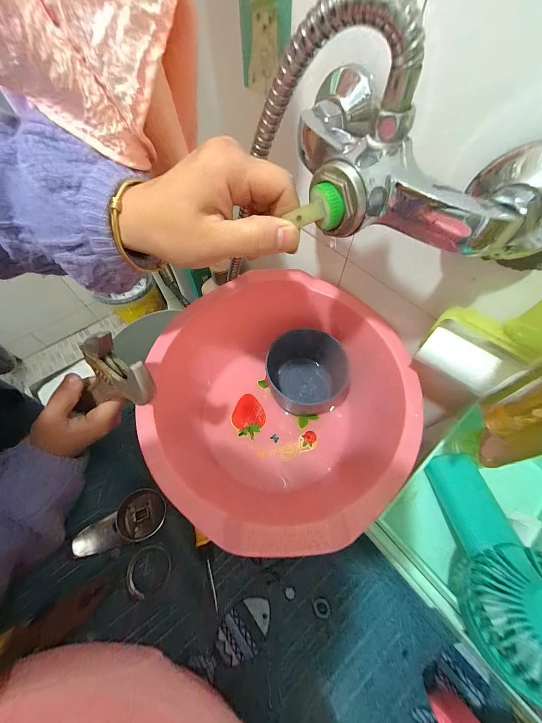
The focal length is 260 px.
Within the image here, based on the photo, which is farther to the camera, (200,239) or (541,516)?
(541,516)

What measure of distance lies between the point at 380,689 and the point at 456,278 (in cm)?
40.0

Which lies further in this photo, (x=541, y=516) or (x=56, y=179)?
(x=541, y=516)

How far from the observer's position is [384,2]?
0.109 metres

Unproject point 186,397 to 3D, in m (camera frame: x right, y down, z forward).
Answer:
(-0.110, 0.046, 0.342)

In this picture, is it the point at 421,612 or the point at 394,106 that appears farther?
the point at 421,612

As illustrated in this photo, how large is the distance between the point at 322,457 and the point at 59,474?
0.971 feet

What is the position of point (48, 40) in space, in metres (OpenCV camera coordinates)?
(-0.109, -0.156, 0.128)

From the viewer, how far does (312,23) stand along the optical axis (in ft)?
0.400

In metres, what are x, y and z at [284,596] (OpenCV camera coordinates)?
(0.015, 0.251, 0.280)

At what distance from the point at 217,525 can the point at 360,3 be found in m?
0.314

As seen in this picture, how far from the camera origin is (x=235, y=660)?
0.255m

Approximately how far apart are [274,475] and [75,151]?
34.9cm

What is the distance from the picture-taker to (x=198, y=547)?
29.4 cm

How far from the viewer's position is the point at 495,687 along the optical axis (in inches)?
9.62

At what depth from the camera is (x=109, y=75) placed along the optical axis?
0.454 ft

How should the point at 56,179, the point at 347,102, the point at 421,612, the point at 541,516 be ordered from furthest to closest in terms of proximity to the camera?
the point at 421,612
the point at 541,516
the point at 347,102
the point at 56,179

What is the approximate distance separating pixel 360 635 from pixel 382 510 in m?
0.162

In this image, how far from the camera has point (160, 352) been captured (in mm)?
293

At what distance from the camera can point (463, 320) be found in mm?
211

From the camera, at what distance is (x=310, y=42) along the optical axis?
0.417 feet

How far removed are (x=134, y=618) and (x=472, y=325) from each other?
42.8cm

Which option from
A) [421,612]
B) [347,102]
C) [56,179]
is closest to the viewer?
[56,179]
